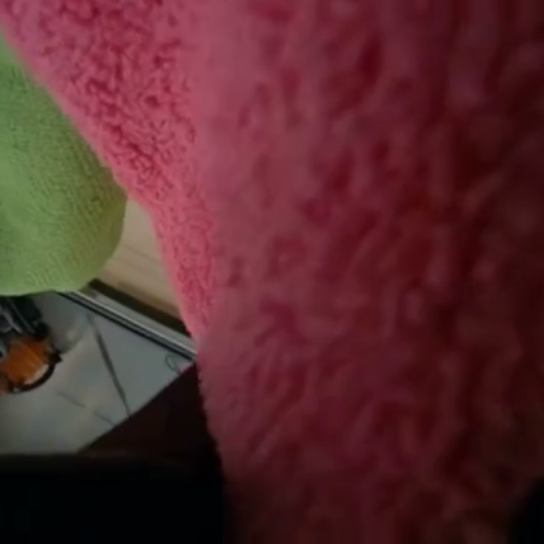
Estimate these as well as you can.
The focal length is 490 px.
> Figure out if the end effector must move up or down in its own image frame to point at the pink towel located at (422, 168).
Up
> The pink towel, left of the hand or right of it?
Right
